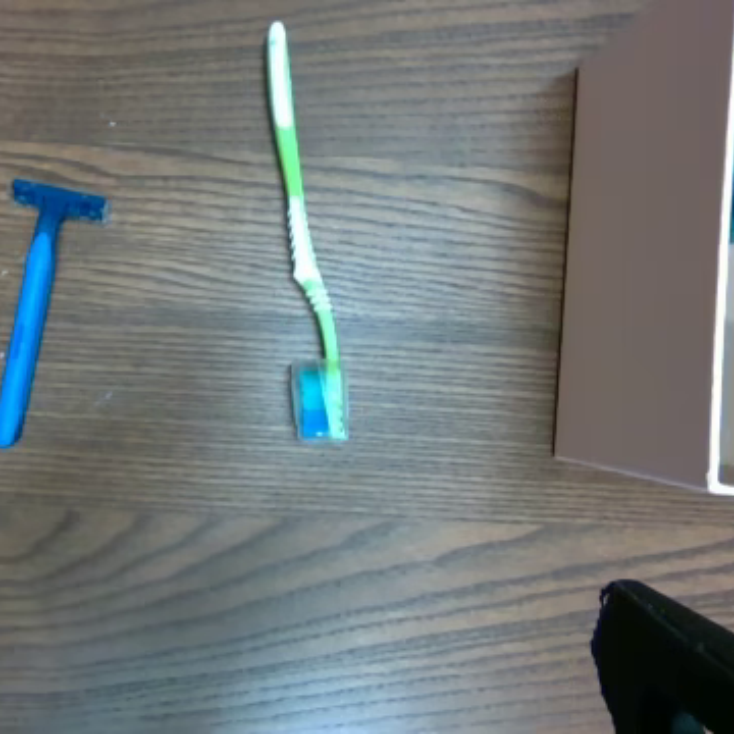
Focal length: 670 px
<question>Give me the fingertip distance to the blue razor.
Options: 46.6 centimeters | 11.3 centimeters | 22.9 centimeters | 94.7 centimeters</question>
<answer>22.9 centimeters</answer>
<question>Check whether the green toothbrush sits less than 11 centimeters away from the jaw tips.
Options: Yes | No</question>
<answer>No</answer>
